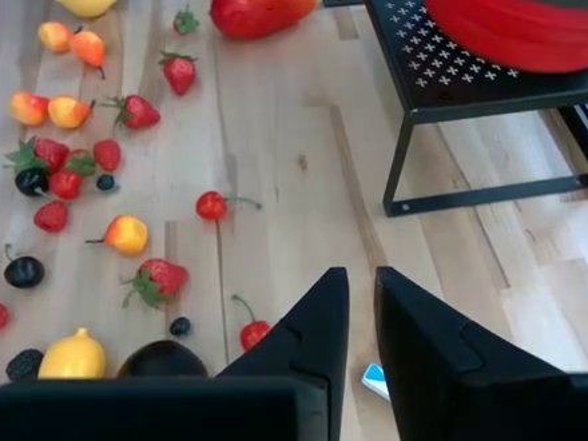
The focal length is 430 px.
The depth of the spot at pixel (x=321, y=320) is 7.5 cm.
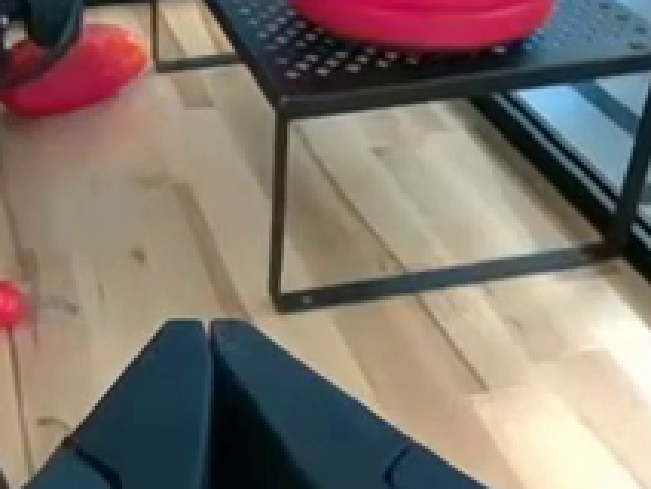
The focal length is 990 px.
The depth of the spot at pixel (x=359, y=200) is 65.0 cm.
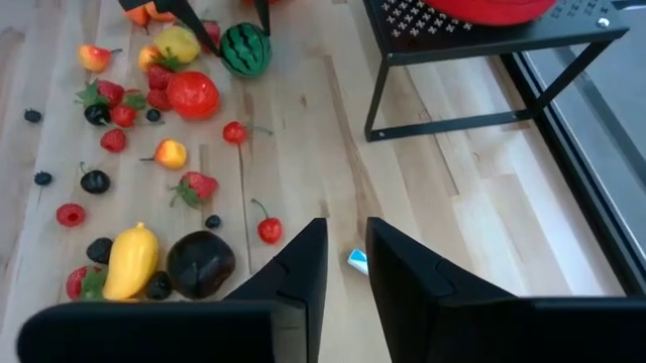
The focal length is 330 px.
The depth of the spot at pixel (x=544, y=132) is 38.8 cm.
